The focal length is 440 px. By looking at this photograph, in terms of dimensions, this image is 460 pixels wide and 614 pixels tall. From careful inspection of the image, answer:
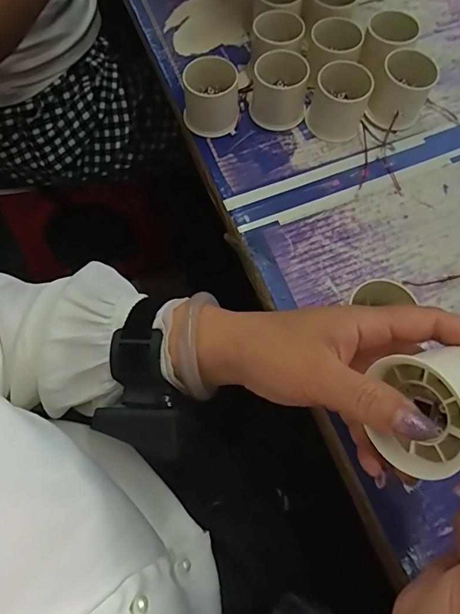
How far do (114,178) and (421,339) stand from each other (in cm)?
59.8

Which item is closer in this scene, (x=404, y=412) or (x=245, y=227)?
(x=404, y=412)

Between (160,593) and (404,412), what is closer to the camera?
(404,412)

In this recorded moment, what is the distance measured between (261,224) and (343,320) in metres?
0.177

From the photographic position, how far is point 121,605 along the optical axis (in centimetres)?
21.7

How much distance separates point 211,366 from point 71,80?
0.523 m

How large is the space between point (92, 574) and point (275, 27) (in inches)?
19.25

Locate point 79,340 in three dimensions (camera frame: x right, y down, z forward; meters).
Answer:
(-0.099, 0.022, 0.292)

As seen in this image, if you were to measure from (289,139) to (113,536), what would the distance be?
36.6cm

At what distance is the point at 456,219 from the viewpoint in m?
0.397

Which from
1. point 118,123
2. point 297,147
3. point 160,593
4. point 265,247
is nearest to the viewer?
point 160,593

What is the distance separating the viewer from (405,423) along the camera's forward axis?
206 mm

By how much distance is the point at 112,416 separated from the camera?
307 millimetres

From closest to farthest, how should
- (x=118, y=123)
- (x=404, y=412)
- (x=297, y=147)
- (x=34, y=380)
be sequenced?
1. (x=404, y=412)
2. (x=34, y=380)
3. (x=297, y=147)
4. (x=118, y=123)

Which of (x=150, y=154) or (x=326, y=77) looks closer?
(x=326, y=77)

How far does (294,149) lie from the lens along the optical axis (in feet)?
1.400

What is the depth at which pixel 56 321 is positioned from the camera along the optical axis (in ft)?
0.960

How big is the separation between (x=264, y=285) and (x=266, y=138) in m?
0.159

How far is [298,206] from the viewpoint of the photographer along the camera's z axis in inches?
15.79

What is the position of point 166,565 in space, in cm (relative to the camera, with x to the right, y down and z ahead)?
(-3.7, 15.1, 26.7)

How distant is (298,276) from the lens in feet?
1.241

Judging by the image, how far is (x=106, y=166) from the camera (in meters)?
0.661

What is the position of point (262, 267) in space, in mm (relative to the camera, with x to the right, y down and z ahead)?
(28, -34, 381)
